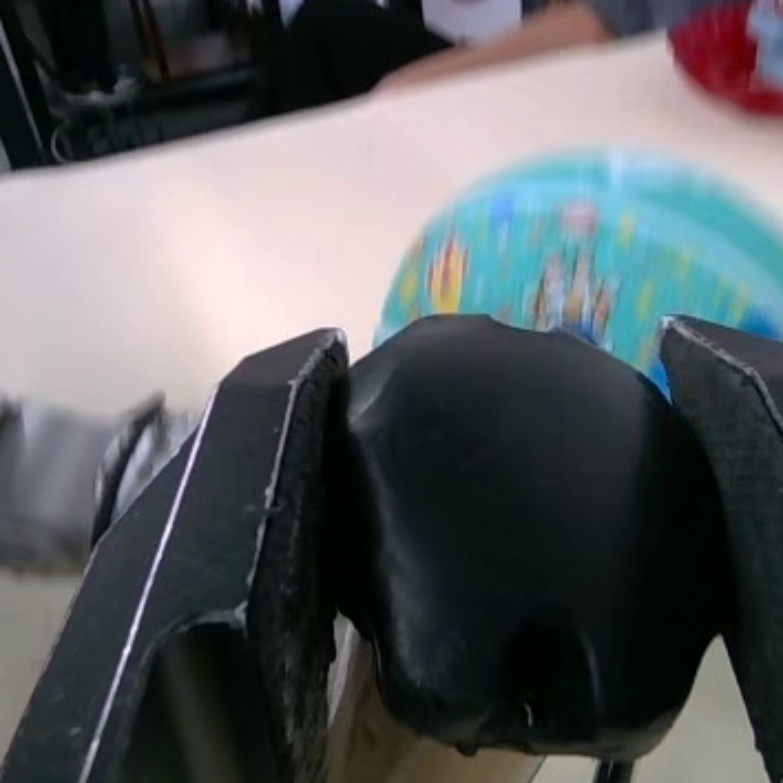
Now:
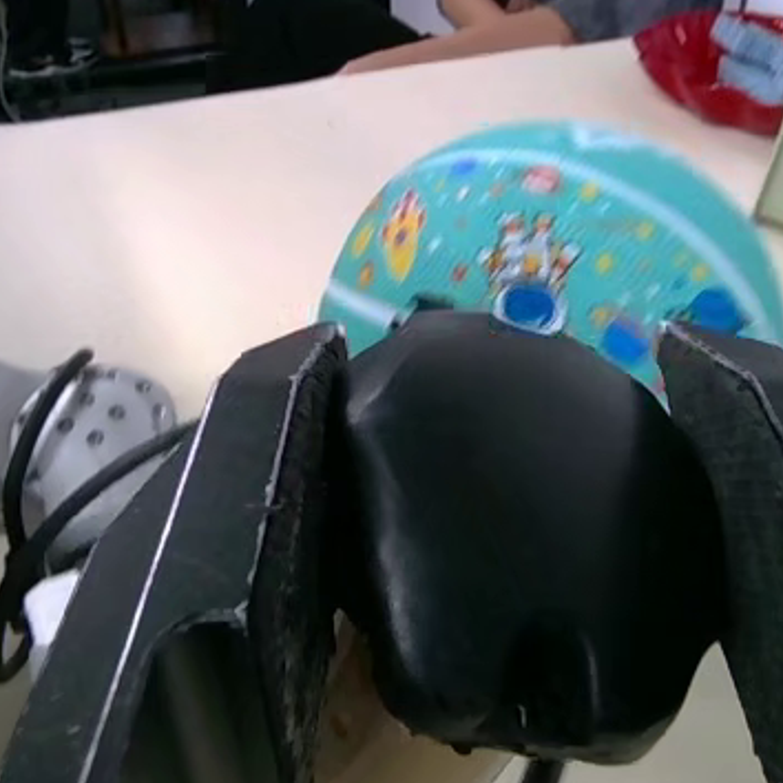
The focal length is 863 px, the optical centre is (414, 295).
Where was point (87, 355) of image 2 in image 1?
[160, 397]
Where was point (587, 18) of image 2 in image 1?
[619, 8]
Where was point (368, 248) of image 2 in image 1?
[415, 291]
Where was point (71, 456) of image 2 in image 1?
hidden
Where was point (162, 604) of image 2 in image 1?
on the gripper
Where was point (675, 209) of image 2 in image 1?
[714, 234]
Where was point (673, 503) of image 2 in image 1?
on the gripper
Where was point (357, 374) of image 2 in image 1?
on the gripper
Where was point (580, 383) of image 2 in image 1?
on the gripper
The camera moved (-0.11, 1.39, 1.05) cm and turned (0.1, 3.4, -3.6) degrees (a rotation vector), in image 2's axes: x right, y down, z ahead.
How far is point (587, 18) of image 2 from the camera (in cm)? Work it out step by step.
In image 1: (619, 8)
Lens distortion: small
Without the rotation = (619, 8) rotated by (-0.1, -3.4, 3.6) degrees = (583, 25)
Disparity in y = 25 − 18 = 7 px, too small to triangulate
Depth by eye ≈ 104.2 cm
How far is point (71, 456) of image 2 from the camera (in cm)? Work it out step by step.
In image 1: hidden, so can't triangulate
Depth by eye ≈ 28.4 cm
